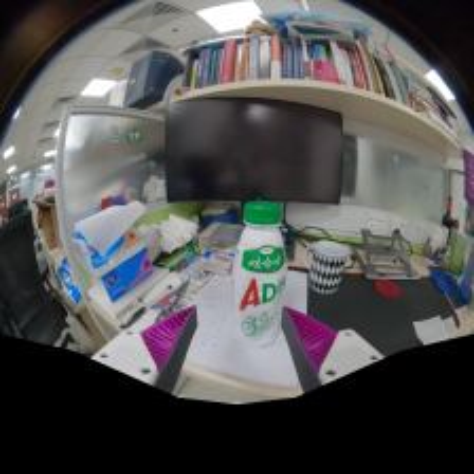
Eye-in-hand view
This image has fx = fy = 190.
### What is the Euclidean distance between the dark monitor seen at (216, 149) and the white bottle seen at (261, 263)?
around 415 mm

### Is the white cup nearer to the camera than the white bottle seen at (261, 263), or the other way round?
the white bottle

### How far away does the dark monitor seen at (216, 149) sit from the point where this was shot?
around 484 mm

